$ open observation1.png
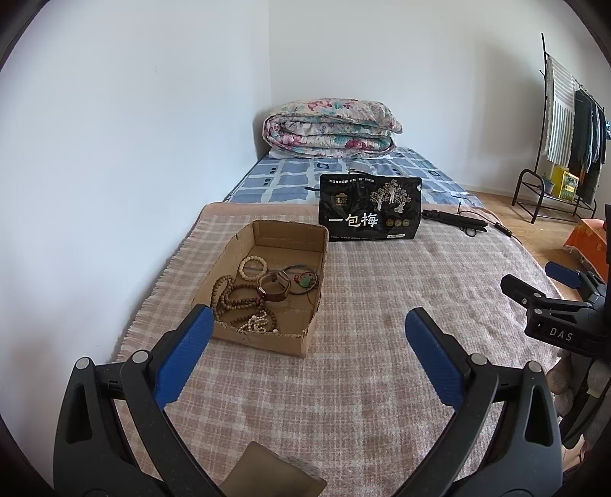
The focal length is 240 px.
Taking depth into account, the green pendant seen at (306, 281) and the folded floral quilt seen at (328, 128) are 97.2 cm apart.
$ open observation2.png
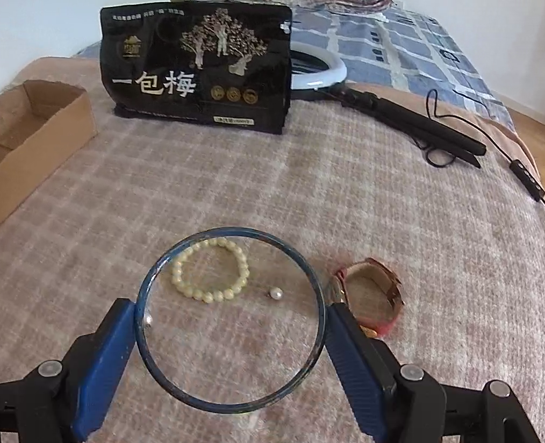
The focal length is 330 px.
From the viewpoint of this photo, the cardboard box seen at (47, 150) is 29.0 cm away.
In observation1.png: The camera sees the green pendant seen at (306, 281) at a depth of 41.4 cm.
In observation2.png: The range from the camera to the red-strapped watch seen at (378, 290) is 25.0 cm.
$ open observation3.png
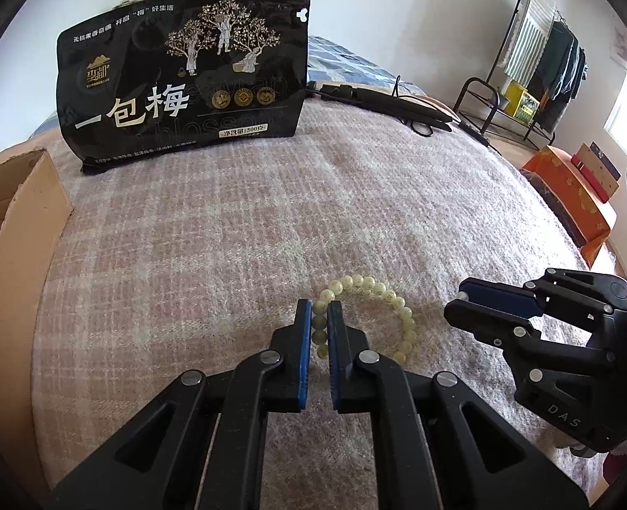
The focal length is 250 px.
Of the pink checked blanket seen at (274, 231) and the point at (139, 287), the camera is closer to the point at (139, 287).
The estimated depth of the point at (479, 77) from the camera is 138.3 cm.
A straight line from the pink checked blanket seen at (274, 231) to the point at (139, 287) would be 9.2 cm long.
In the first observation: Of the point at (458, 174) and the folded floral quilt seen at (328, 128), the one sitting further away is the point at (458, 174).
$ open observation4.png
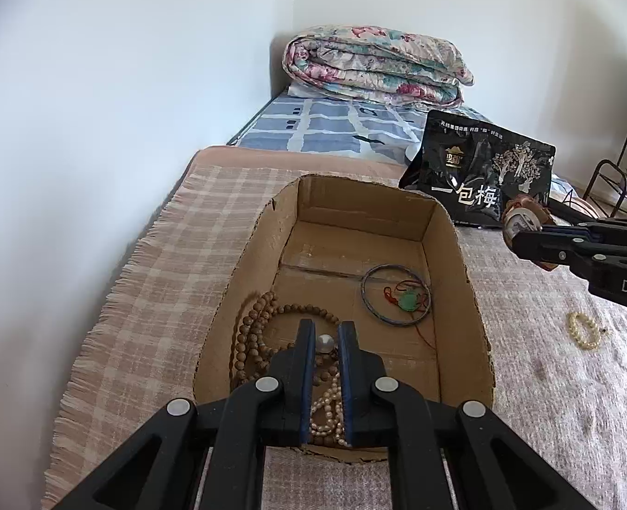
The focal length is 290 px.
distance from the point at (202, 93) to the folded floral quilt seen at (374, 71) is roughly 73.1 cm
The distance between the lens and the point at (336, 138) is 60.6 cm.
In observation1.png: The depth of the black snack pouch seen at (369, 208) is 50.0 cm.
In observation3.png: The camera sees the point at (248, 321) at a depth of 12.4 cm.
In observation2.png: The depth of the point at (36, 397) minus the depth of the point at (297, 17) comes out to -75.2 cm.
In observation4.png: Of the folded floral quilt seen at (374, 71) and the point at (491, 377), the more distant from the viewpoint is the folded floral quilt seen at (374, 71).
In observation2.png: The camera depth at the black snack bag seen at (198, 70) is 34.3 cm.
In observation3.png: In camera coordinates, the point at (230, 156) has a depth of 19.8 cm.
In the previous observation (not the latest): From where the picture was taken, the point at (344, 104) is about 31.2 cm away.
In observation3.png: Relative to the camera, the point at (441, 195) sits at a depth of 21.8 cm.
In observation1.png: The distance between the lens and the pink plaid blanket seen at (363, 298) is 38.7 cm.
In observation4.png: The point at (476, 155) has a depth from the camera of 30.9 cm.
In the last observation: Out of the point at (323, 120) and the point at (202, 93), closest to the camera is the point at (202, 93).
